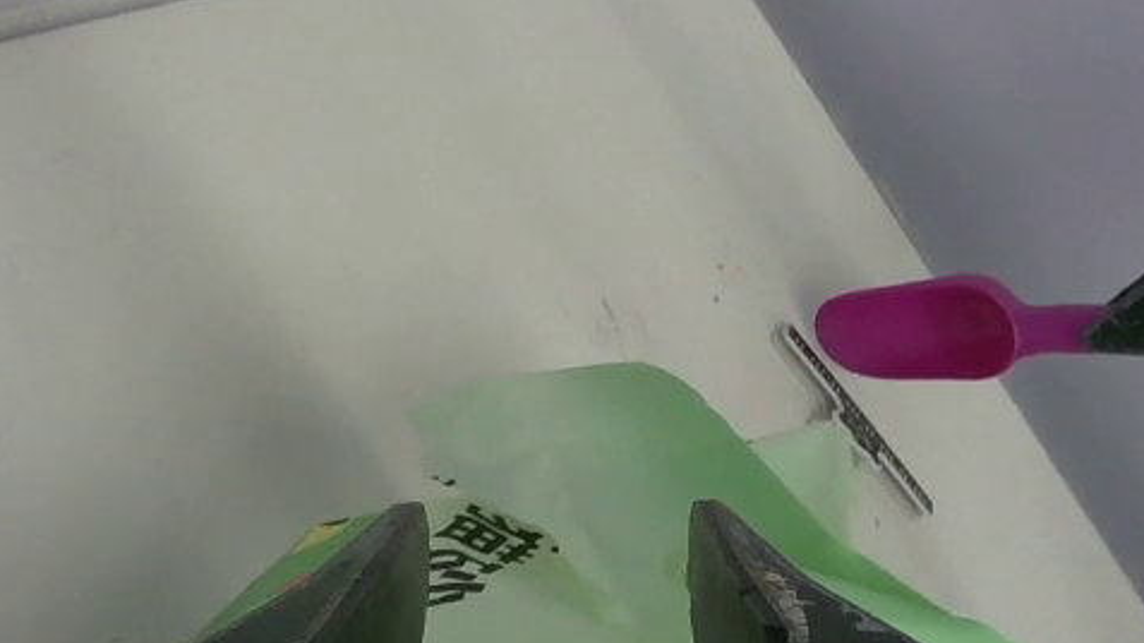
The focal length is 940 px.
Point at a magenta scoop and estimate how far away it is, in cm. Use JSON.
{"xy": [946, 327], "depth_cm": 51.8}
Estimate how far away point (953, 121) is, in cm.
68.7
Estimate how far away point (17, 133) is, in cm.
37.8
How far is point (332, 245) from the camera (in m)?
0.437
